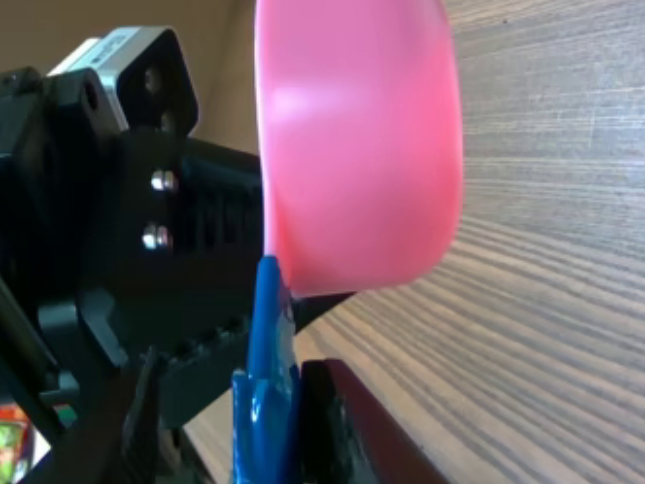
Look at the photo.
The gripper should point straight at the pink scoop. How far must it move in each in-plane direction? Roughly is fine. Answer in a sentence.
In the wrist camera view, aligning the jaws with the pink scoop takes a move of 2 centimeters to the right and 4 centimeters up.
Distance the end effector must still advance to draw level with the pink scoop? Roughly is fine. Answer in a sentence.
The gripper's remaining advance to be level with the pink scoop is 3 centimeters.
